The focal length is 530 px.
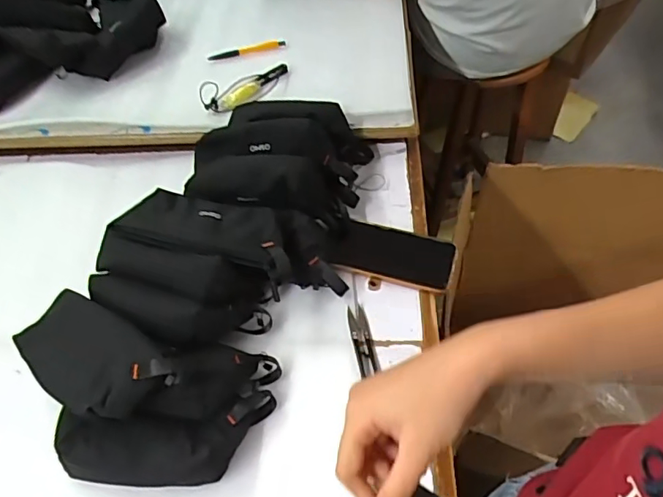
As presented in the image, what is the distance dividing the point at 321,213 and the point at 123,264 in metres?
0.242

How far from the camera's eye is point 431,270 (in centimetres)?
66.2

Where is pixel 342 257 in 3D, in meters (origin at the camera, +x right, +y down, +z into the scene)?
(0.014, 0.011, 0.659)

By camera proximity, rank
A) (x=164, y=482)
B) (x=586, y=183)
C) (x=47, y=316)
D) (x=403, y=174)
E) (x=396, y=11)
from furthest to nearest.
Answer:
(x=586, y=183), (x=396, y=11), (x=403, y=174), (x=47, y=316), (x=164, y=482)

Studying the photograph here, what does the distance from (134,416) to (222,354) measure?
0.104 meters

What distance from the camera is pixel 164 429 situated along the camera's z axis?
1.666 ft

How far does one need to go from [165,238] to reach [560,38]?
92.1 cm

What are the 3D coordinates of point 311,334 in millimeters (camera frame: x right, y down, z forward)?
(-23, 98, 598)

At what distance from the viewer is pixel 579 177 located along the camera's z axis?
0.973 metres

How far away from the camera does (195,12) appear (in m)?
1.104

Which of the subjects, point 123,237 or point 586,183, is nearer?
point 123,237

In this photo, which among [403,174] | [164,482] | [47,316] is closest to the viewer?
[164,482]

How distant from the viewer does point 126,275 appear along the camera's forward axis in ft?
1.945

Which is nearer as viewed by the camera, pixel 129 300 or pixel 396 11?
pixel 129 300

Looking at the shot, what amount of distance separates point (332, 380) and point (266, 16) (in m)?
0.786

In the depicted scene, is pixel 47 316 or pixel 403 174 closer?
pixel 47 316

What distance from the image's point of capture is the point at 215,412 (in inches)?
20.77

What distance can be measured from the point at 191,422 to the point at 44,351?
6.87 inches

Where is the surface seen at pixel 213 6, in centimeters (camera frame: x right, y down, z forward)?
(-24.5, -50.3, 109.5)

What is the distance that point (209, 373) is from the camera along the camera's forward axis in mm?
516

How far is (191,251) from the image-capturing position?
1.911ft

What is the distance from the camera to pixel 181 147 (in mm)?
798

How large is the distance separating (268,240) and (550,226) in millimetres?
717
